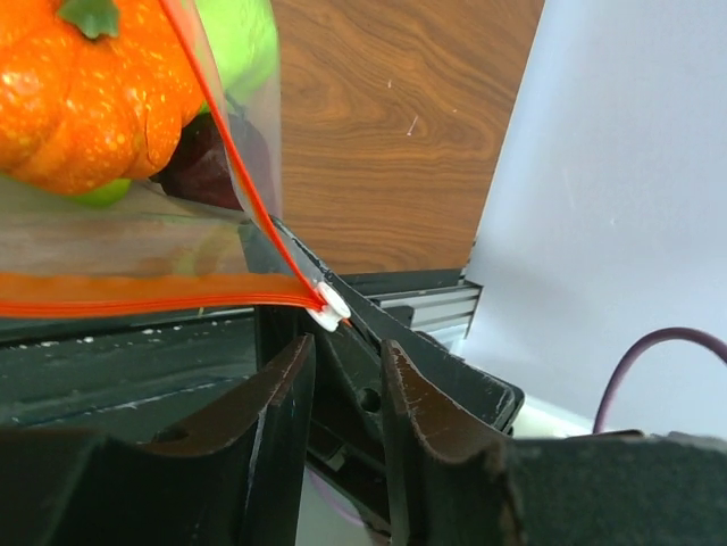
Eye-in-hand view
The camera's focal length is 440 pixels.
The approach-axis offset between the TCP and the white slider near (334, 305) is 23 millimetres.
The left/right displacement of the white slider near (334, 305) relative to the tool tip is 5 millimetres left.
